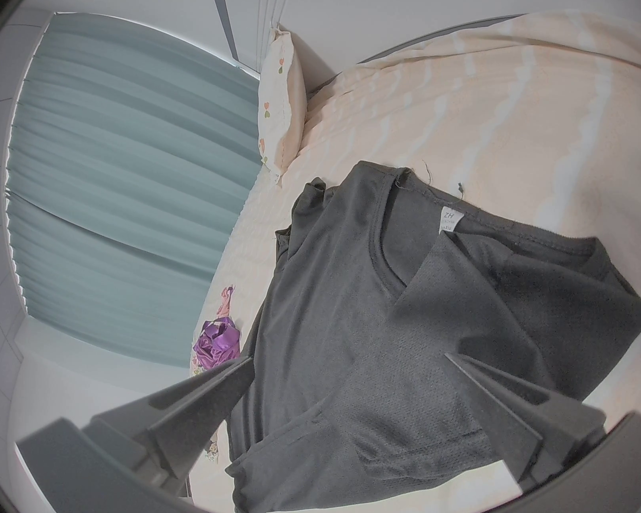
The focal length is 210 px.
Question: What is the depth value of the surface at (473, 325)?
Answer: 93 mm

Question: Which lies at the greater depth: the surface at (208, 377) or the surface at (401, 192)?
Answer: the surface at (401, 192)

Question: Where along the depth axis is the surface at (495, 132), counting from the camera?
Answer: 114 mm

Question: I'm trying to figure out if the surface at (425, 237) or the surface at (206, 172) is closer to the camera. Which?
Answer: the surface at (425, 237)

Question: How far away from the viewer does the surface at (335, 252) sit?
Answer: 228 mm

